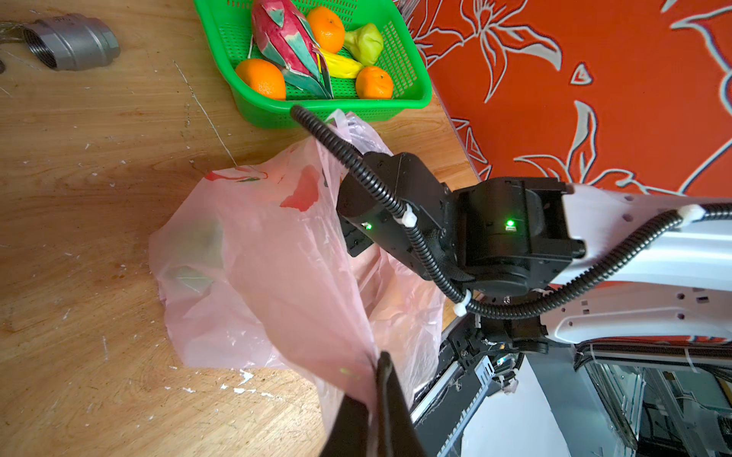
range offset the spot at pixel column 136, row 213 behind the spot at pixel column 397, row 430 - 8.7 inches
distance the spot at pixel column 136, row 213 to the spot at pixel column 138, row 147 - 3.0 inches
the spot at pixel column 172, row 45 depth (from camera) - 14.1 inches
range to the spot at pixel column 138, row 147 - 11.9 inches
closer one (the spot at pixel column 622, row 380, the spot at pixel column 562, row 278) - the spot at pixel column 562, row 278
